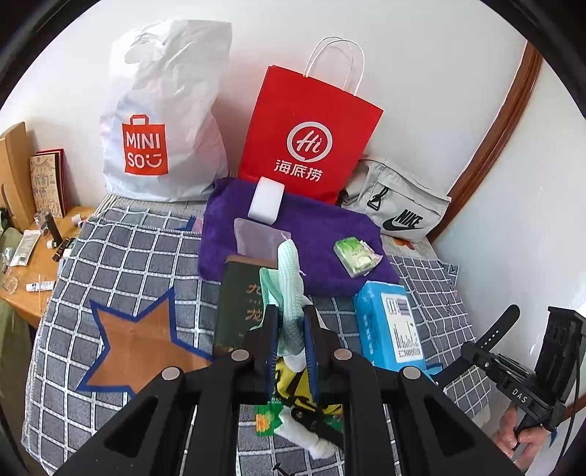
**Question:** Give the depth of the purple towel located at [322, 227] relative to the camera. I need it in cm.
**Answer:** 47.6 centimeters.

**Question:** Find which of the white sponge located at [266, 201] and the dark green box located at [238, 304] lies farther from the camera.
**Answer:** The white sponge.

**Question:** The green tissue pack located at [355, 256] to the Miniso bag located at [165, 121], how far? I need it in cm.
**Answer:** 38.9 centimeters.

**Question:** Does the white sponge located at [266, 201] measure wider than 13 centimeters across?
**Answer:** No.

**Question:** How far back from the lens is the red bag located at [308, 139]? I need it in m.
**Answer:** 0.377 meters.

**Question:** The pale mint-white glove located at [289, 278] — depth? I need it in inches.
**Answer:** 4.8 inches.

